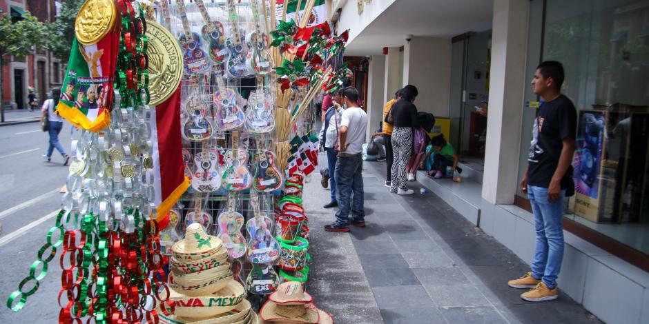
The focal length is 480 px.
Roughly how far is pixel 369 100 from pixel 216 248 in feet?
45.3

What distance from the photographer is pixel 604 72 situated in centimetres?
463

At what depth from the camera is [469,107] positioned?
393 inches

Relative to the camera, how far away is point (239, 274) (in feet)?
13.1

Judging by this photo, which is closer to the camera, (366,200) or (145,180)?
(145,180)

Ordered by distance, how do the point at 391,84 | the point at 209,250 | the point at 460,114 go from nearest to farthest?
the point at 209,250
the point at 460,114
the point at 391,84

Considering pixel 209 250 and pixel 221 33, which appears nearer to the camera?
pixel 209 250

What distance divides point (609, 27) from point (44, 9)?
126 feet

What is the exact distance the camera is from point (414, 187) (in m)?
8.97

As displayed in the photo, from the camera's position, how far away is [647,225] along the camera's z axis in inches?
154

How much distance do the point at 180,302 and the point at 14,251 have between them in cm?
350

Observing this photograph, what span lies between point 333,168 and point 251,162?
344 centimetres

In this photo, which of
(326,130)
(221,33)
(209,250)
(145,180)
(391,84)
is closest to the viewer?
(145,180)

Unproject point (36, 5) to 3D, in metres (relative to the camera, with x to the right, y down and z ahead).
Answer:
(-19.88, -10.84, 33.41)

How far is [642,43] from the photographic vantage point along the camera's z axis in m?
4.21

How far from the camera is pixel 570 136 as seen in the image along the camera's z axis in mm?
3801

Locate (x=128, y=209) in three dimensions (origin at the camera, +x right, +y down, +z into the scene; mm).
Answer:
(-1006, 247, 2488)

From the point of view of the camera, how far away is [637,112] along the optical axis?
418cm

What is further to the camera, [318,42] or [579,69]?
[579,69]

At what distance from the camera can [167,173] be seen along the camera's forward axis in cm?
292

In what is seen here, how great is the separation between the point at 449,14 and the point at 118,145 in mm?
6646

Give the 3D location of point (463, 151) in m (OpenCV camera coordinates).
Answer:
(2.86, -0.22, 9.95)

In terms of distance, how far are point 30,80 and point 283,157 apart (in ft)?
116
